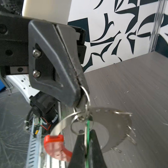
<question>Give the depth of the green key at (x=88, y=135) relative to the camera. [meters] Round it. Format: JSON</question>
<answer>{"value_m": 0.08}</answer>
